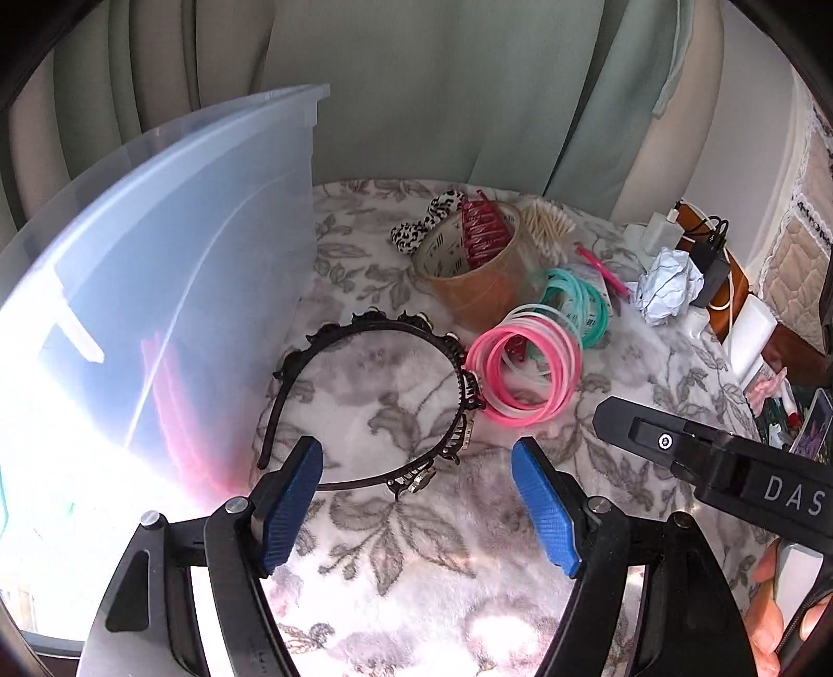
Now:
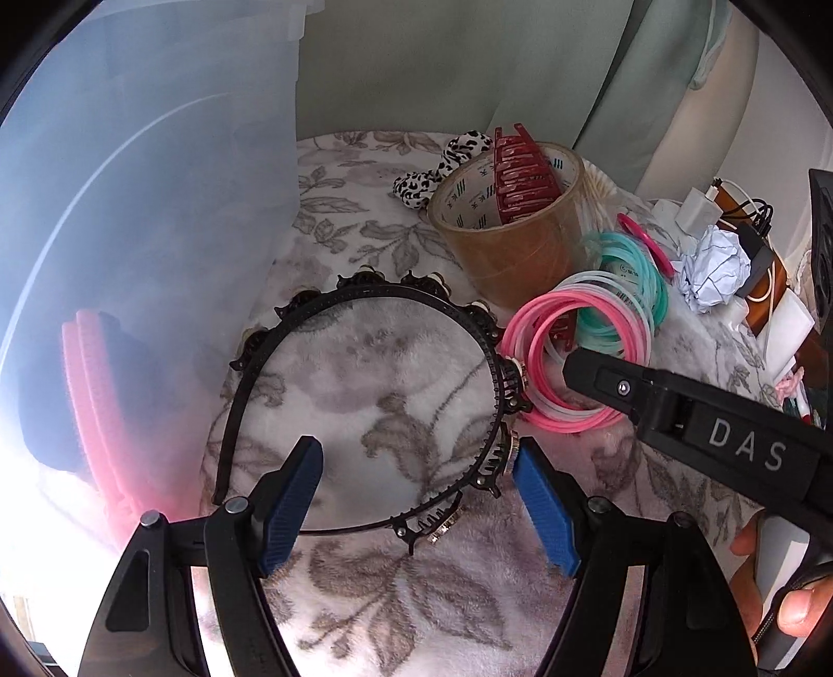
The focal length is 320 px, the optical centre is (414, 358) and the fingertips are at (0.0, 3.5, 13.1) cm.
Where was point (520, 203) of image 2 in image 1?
[484, 251]
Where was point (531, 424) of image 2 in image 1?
[487, 417]
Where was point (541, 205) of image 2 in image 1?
[494, 254]
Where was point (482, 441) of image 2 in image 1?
[448, 425]
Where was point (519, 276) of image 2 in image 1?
[481, 308]
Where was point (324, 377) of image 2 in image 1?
[341, 382]
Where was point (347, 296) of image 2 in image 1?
[359, 328]
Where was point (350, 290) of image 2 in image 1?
[361, 325]
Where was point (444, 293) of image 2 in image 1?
[428, 326]
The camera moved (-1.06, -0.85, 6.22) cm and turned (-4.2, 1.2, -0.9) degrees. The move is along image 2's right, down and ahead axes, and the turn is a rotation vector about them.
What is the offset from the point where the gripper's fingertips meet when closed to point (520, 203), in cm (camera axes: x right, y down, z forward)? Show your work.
Match in image 1: (484, 251)
Lens distortion: too large to triangulate
Depth by eye ≈ 14.9 cm
Right of the camera ≈ 5.7 cm
Down from the camera ≈ -8.2 cm
Offset = (right, down, depth) - fingertips = (5.7, -8.2, 14.9) - (0.0, 3.5, 13.1) = (5.7, -11.7, 1.8) cm
Would the fingertips close on that exact spot? no
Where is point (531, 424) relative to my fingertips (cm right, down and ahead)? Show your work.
Match in image 1: (487, 417)
Lens distortion: too large to triangulate
Depth by eye ≈ 13.4 cm
Right of the camera ≈ 5.2 cm
Down from the camera ≈ 3.0 cm
Offset = (right, down, depth) - fingertips = (5.2, 3.0, 13.4) - (0.0, 3.5, 13.1) = (5.2, -0.5, 0.3) cm
Would the fingertips close on that exact spot? no
